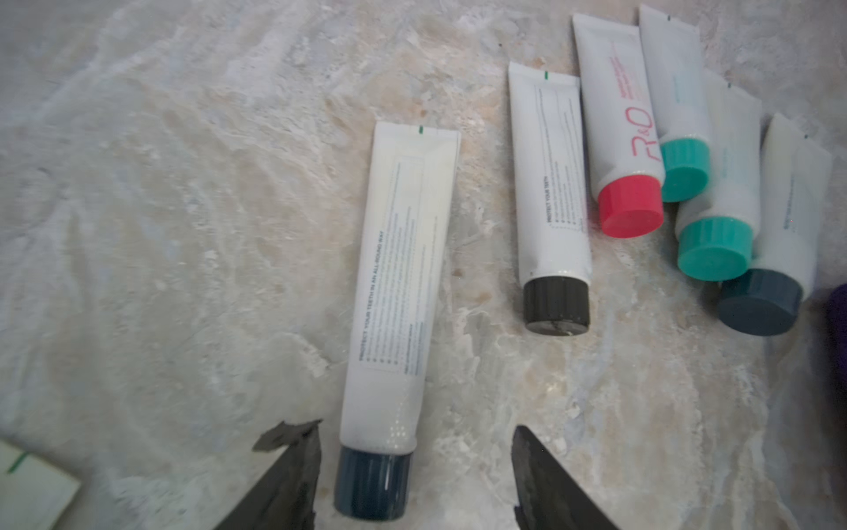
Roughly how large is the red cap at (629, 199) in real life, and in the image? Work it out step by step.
Actual span: about 2.8 cm
Opposite edges: (628, 176), (633, 236)
Span in pixels = sqrt((633 - 628)^2 + (236 - 176)^2) = 60 px
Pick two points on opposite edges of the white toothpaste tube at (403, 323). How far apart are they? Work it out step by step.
Actual span: about 3.3 cm
Opposite edges: (353, 318), (431, 327)
Span in pixels = sqrt((431 - 353)^2 + (327 - 318)^2) = 79 px
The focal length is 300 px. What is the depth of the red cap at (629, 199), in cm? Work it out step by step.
Distance = focal length * actual span / span in pixels = 300 * 2.8 / 60 = 14.0 cm
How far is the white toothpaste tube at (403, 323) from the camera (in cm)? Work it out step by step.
Distance = focal length * actual span / span in pixels = 300 * 3.3 / 79 = 12.5 cm
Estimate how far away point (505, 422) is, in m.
0.129
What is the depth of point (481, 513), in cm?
11.9
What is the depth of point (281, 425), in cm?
11.9
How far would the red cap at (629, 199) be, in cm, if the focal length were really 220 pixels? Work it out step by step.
Distance = focal length * actual span / span in pixels = 220 * 2.8 / 60 = 10.3 cm
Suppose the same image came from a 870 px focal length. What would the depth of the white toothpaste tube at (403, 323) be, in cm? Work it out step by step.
Distance = focal length * actual span / span in pixels = 870 * 3.3 / 79 = 36.3 cm
